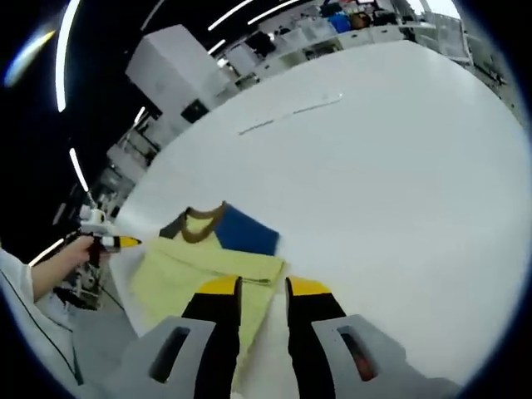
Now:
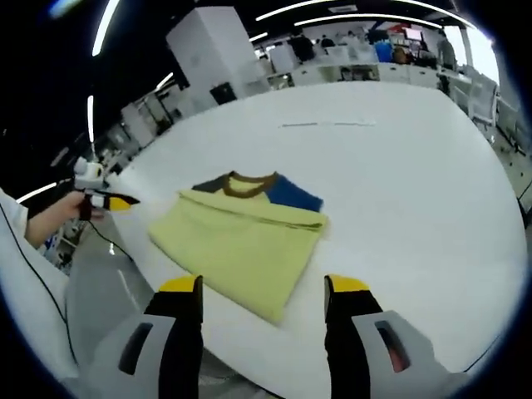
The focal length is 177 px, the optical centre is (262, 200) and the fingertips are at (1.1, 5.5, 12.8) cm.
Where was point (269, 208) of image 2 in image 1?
[218, 255]
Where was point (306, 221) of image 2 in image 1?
[255, 275]
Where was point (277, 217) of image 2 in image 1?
[226, 269]
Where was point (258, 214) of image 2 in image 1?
[209, 266]
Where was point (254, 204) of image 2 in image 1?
[205, 251]
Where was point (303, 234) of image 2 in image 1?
[256, 289]
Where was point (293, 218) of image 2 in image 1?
[242, 266]
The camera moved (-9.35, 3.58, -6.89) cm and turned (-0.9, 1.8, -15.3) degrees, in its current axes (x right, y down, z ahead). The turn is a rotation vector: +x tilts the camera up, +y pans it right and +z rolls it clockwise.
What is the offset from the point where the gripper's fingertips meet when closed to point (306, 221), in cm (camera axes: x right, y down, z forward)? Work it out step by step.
In image 1: (255, 275)
Lens distortion: small
Corrected for the turn = (255, 275) rotated by (0.9, -1.8, 15.3) degrees = (230, 267)
Disparity in x = 230 - 306 = -76 px
Pixels from centre = 230 - 262 = -32 px
Depth = (focal length * move right - pixels from centre * move ahead) / disparity = (177 * (-9.35) - (-32) * (-6.89)) / (-76) = (-1654.95 - 220.48) / (-76) = -1875.43 / (-76) = 24.7 cm
Right of the camera ~ 6.2 cm
Down from the camera ~ 3.1 cm
From the fingertips = (right, down, depth) - fingertips = (6.2, 3.1, 24.7) - (1.1, 5.5, 12.8) = (5.1, -2.4, 11.9) cm
If I closed now, would that point be between the fingertips? no
